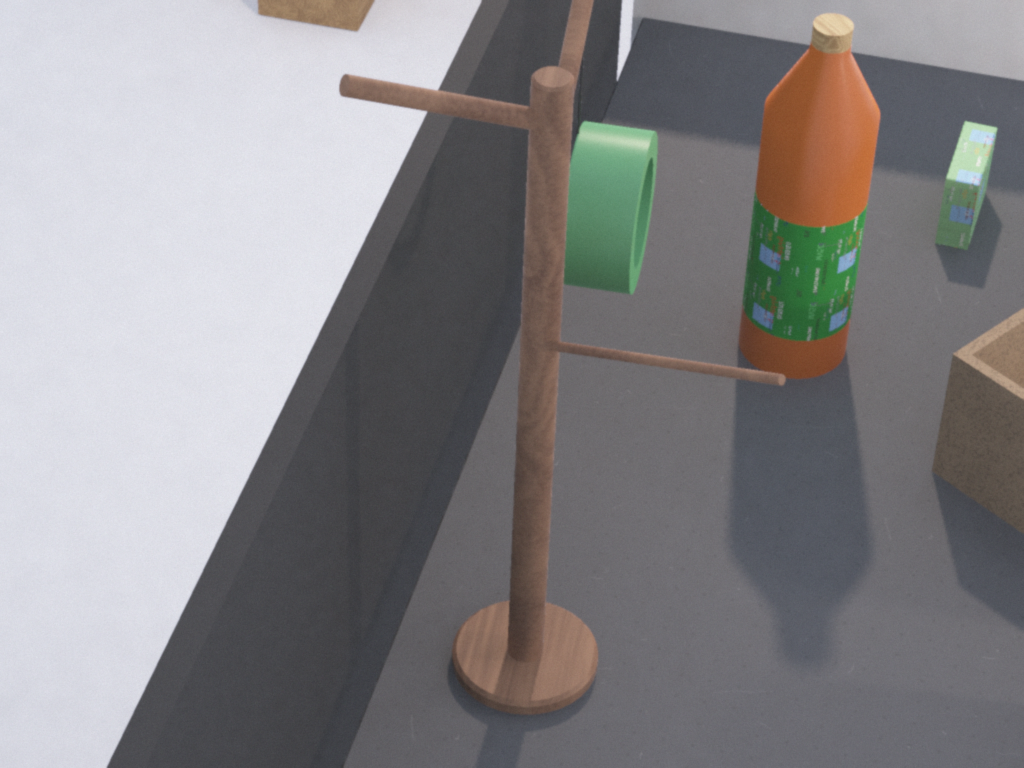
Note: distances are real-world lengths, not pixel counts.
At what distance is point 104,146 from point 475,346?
186.4 centimetres

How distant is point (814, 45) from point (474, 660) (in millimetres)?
522

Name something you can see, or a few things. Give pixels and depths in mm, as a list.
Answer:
- box (965, 185): 2246 mm

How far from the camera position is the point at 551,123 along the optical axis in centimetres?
158.5

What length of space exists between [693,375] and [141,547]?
4.239 feet

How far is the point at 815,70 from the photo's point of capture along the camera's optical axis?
199.2 cm

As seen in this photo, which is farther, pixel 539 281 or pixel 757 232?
pixel 757 232

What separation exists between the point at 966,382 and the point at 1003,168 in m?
0.434

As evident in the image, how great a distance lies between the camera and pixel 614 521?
6.642 ft

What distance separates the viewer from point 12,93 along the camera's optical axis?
3991 millimetres

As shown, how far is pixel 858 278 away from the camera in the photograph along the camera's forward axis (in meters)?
2.255

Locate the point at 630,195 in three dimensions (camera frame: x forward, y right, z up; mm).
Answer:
(1738, 77, 123)

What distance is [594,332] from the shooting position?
2.191m

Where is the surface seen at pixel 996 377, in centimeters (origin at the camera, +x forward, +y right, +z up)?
(198.0, 35.9, 0.5)

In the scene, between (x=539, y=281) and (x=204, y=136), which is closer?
(x=539, y=281)

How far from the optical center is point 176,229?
375.6 cm

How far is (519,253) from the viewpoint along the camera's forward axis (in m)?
2.266

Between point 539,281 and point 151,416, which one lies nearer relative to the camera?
point 539,281
